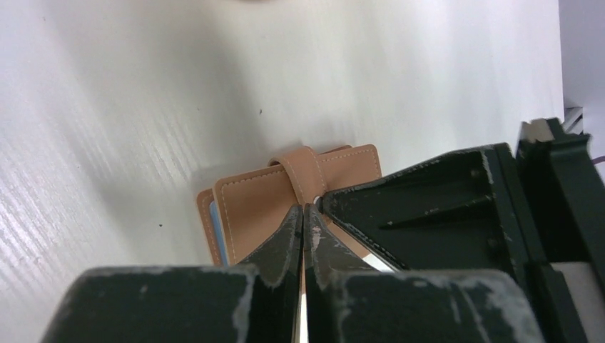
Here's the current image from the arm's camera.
Operator: How far back from the lens is the card holder located at 278,204 in cm?
Robot: 15.1
Operator: Let me know the depth of the white worktop located at 143,107. I need it in cm.
Robot: 13.4
Operator: depth from camera for pixel 23,141
I need it in cm.
Robot: 11.2
